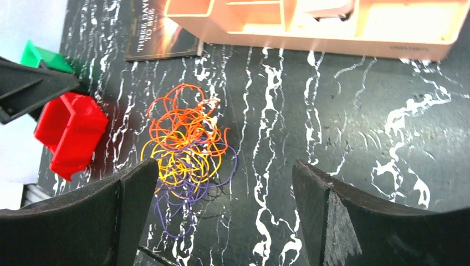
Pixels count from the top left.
Say someone nudges the book straight toward the middle of the picture. Would it slide right or left? -> Right.
If you were aiming the camera, would you swing it right or left to put the book dead centre? -> Left.
After spinning the image a half circle, would the red bin @ [72, 123] lie left or right of centre? -> Right.
Does the red bin @ [72, 123] come before or after the image centre in a left-to-right scan? -> Before.
